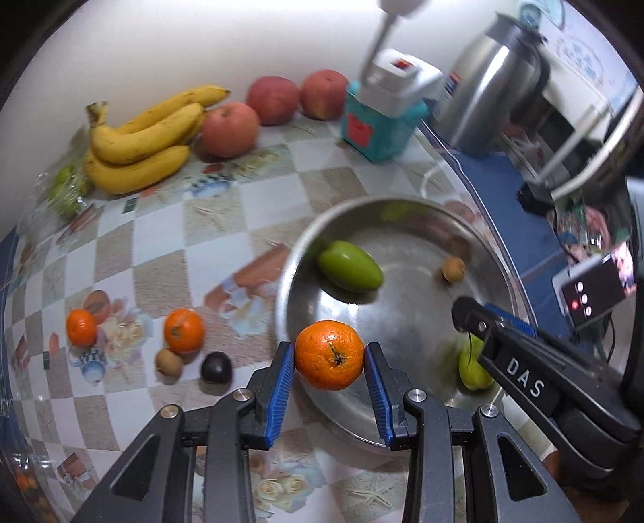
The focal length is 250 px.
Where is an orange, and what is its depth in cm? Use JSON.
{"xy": [329, 355], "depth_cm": 10.7}
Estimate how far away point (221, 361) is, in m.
0.17
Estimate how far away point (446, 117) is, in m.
0.30
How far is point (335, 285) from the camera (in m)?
0.22
